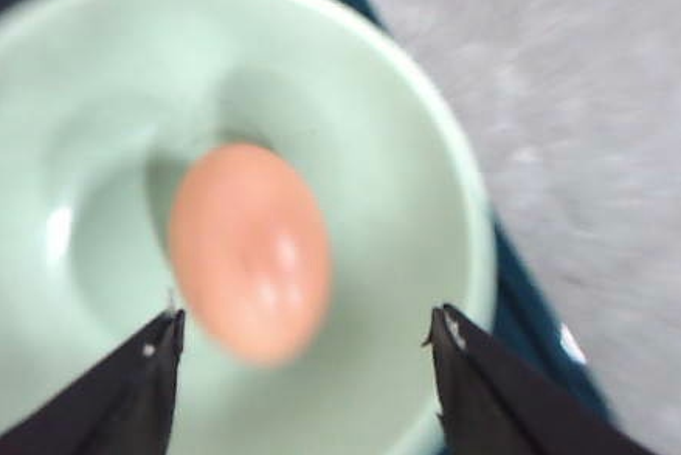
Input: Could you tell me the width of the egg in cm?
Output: roughly 4.5 cm
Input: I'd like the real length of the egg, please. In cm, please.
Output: roughly 6.4 cm
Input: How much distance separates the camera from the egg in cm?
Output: roughly 19.5 cm
